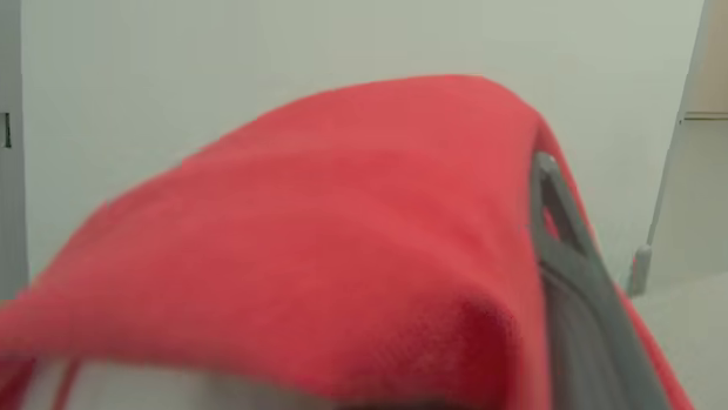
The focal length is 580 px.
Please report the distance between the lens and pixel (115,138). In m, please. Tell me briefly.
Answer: 0.650 m or so.
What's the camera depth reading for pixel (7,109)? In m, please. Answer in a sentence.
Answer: Its depth is about 0.608 m.
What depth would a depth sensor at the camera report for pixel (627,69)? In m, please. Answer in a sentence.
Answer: It's roughly 0.869 m from the lens.
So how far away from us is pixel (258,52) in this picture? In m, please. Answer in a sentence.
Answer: Its depth is about 0.661 m.
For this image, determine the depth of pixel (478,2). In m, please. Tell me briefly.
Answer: 0.726 m from the camera.
